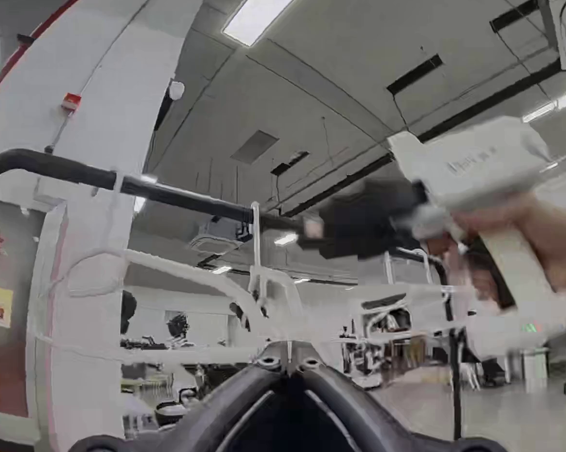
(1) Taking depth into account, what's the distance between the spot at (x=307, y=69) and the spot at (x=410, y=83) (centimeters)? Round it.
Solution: 131 centimeters
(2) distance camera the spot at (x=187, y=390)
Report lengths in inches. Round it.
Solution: 82 inches
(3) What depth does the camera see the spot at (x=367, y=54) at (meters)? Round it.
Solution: 2.67 meters
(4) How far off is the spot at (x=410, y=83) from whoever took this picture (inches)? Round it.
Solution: 115 inches
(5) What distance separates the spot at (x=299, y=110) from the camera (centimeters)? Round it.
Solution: 348 centimeters
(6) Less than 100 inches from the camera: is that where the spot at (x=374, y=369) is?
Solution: no
